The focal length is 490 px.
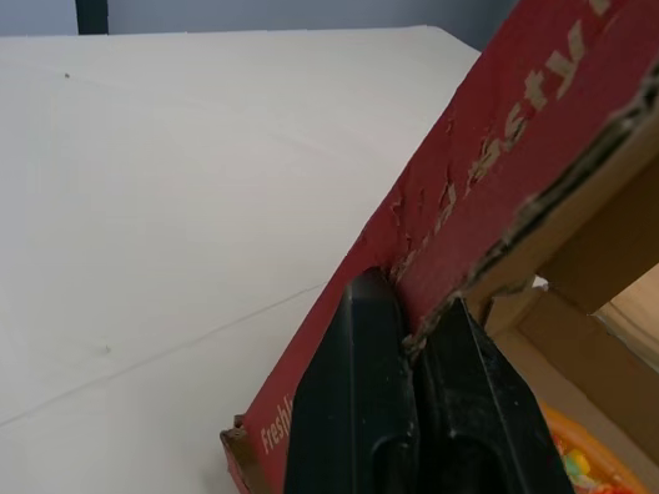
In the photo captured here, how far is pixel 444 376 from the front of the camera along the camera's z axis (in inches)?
2.52

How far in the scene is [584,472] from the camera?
9.35 inches

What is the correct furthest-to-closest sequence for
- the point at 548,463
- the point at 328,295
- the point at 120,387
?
the point at 120,387, the point at 328,295, the point at 548,463

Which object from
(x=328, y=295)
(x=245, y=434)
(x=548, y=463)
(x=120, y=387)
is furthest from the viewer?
(x=120, y=387)

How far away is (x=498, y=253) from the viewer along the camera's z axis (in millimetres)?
64

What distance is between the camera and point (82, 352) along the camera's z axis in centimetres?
26.1

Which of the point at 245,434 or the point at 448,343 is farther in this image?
the point at 245,434

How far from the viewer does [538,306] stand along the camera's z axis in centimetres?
31.9

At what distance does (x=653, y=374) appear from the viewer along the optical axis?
0.276 meters

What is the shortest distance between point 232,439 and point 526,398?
161 millimetres

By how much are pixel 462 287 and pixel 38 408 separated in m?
0.239

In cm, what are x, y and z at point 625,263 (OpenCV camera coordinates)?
(16.0, 0.9, 25.7)

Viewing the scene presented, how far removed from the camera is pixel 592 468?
0.782ft

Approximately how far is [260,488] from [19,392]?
14.0 cm

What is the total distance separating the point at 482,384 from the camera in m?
0.064

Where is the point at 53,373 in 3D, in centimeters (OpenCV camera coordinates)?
(-13.8, 6.3, 25.0)

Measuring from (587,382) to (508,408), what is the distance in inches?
11.36

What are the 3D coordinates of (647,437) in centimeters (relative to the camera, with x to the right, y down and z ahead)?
(18.8, 11.3, 28.3)

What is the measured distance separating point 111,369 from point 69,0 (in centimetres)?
68.1

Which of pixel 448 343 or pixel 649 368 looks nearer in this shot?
pixel 448 343

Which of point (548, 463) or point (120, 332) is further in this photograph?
point (120, 332)

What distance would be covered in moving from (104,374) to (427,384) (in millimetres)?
233

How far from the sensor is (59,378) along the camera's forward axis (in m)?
0.248
